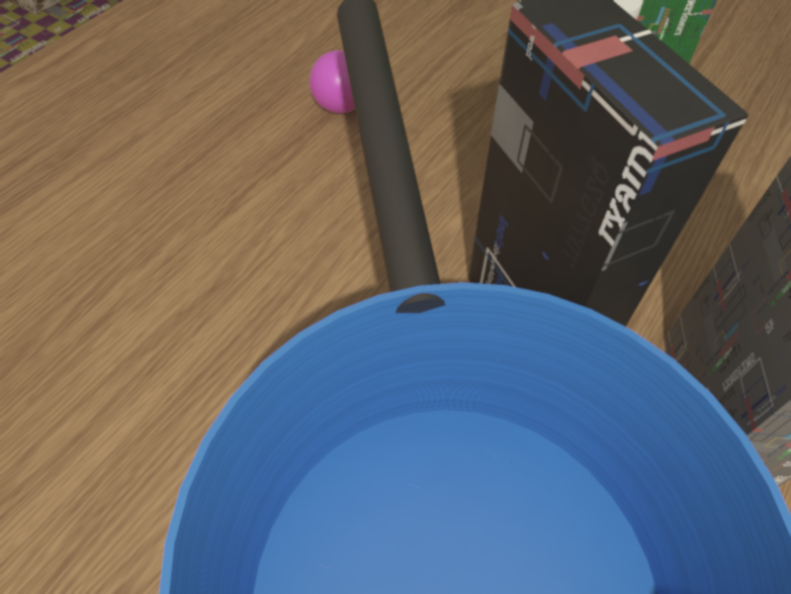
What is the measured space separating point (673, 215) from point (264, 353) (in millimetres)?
232

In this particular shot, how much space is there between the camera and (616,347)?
0.805ft

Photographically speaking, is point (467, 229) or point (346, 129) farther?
point (346, 129)

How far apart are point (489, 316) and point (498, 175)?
80mm

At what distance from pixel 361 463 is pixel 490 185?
0.520 feet

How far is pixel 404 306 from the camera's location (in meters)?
0.251

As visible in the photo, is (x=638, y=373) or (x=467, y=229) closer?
(x=638, y=373)

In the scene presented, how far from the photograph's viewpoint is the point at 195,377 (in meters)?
0.355

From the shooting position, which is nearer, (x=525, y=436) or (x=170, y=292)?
(x=525, y=436)

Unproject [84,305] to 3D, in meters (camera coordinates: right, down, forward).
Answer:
(-0.193, 0.005, 0.383)

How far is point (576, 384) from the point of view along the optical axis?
0.914 feet

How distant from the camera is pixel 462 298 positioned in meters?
0.254

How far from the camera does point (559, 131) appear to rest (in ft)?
0.798

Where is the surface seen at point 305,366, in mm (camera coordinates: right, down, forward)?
(-37, 28, 250)

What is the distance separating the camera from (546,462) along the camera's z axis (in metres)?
0.322

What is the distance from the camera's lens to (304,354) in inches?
9.61

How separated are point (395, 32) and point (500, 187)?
30.5 centimetres

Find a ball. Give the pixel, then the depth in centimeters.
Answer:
(331, 83), 45.1 centimeters
